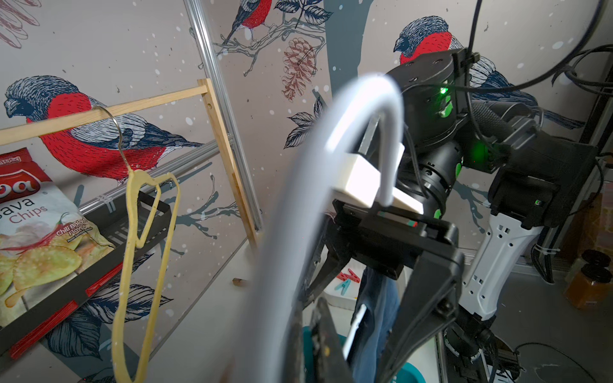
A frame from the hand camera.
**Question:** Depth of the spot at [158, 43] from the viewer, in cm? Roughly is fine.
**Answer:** 60 cm

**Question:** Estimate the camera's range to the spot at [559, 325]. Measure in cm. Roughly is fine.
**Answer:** 51 cm

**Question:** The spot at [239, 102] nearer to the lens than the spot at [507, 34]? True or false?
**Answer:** False

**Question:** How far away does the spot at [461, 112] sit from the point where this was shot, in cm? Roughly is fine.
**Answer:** 20 cm

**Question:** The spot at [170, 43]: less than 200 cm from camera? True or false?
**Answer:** True

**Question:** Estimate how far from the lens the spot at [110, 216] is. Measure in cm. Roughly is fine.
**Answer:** 48 cm

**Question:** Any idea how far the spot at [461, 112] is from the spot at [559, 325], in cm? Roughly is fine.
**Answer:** 67 cm

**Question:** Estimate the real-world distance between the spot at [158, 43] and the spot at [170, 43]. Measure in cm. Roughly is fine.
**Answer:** 4 cm

